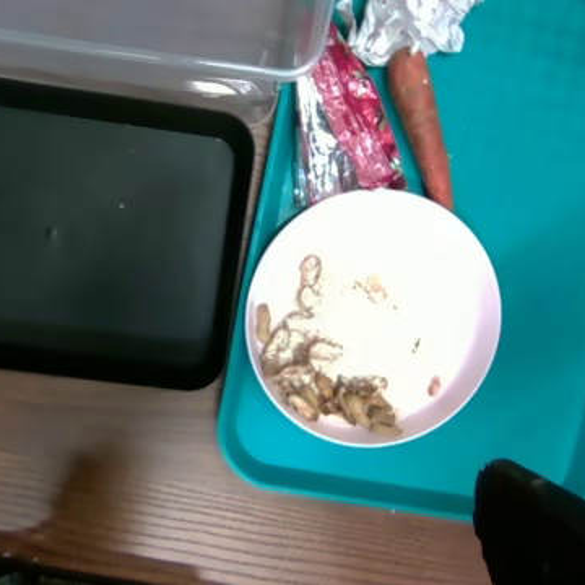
Question: Fingers open to 3.1 inches. Is the white plate seen at <376, 233> narrow enough for them?
(a) Yes
(b) No
Answer: b

Question: Using the black tray seen at <28, 238> as the origin, is the teal tray seen at <571, 88> up or down along the image's vertical axis?
(a) up
(b) down
Answer: a

Question: Which horizontal direction in the frame leads the silvery wrapper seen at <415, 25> to the black tray seen at <28, 238>?
(a) left
(b) right
Answer: a

Question: right or left: where does the teal tray seen at <571, 88> have to go to get to the white plate seen at <376, 233>?
(a) right
(b) left
Answer: b

